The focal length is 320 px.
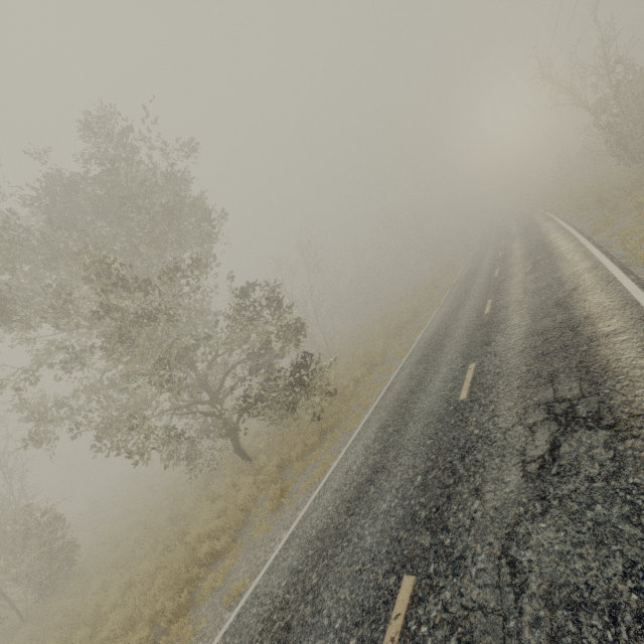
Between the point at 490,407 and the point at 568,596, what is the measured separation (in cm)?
367

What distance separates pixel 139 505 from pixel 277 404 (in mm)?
16188

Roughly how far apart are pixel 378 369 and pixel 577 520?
12.0 metres

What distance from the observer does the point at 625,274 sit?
8.23 metres

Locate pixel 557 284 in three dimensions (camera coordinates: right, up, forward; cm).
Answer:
(751, 120, 1025)

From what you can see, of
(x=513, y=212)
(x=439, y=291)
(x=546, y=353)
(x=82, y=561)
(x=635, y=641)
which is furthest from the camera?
(x=513, y=212)

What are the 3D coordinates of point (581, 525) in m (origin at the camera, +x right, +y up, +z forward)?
(2.74, -2.16, 3.41)

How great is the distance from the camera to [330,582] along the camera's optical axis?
190 inches

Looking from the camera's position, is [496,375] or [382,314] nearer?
[496,375]

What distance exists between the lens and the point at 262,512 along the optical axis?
9195mm

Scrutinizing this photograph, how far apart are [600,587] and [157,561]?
1158 centimetres

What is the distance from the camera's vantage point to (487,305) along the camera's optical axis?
41.9 ft

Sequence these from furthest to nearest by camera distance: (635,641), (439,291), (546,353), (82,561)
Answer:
(439,291) → (82,561) → (546,353) → (635,641)

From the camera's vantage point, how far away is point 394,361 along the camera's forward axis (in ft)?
49.1

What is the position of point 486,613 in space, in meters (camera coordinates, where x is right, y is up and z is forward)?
(1.63, -2.89, 3.19)

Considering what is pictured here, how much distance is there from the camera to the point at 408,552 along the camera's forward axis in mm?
4414

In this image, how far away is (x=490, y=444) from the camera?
5.38 meters

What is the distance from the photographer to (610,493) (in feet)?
11.6

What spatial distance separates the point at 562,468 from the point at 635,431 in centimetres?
98

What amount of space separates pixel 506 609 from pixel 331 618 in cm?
230

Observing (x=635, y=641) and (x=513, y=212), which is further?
(x=513, y=212)

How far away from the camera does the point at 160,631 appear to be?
22.9ft

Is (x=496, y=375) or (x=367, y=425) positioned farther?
(x=367, y=425)
